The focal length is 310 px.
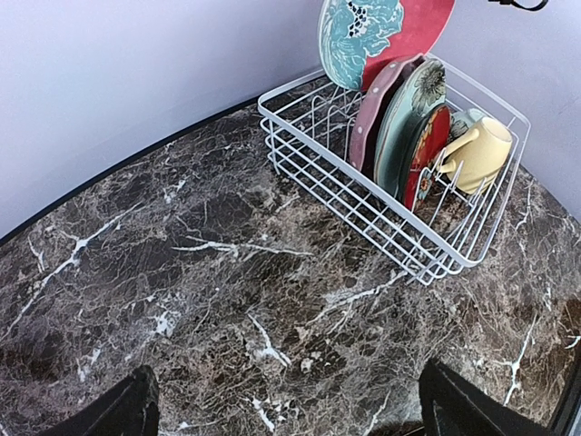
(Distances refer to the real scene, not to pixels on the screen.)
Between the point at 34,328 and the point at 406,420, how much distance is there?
44.7cm

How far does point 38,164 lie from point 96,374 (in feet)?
0.960

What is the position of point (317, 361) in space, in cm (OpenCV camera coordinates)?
(3.6, 15.1, 30.5)

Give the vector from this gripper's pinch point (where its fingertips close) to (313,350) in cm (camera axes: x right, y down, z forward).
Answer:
(3.0, 8.6, 22.0)

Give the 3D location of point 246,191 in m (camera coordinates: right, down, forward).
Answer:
(-0.049, -0.038, 0.420)

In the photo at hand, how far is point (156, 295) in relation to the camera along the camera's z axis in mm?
328

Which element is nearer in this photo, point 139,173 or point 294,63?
point 139,173

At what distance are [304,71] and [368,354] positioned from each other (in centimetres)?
54.5

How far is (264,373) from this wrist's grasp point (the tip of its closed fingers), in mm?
229

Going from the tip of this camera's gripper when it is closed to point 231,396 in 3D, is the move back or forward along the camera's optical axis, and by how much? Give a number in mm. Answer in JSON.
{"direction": "forward", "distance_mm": 185}

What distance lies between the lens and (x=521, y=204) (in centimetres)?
46.6

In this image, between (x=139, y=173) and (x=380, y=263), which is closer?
(x=380, y=263)

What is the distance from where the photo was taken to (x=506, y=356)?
0.312 m

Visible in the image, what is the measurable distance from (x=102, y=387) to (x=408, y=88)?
46.2 centimetres

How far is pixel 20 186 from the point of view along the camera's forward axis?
336mm

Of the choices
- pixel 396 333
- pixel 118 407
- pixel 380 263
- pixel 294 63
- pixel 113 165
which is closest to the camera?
pixel 118 407

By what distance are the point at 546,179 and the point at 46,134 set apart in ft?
3.166

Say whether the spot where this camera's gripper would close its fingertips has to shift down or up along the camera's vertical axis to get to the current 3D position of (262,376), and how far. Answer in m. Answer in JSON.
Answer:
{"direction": "down", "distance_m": 0.107}

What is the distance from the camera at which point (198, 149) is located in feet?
1.491

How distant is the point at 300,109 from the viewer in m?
0.531

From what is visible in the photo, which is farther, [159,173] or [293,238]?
[159,173]

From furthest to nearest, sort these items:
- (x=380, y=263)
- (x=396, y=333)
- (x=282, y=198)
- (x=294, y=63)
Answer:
(x=294, y=63) → (x=282, y=198) → (x=380, y=263) → (x=396, y=333)

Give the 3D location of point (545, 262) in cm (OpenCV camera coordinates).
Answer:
(45.1, 7.4, 40.0)

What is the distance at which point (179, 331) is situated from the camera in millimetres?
309

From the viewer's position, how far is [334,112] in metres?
0.534

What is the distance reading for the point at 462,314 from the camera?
344mm

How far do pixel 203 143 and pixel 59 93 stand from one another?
0.231m
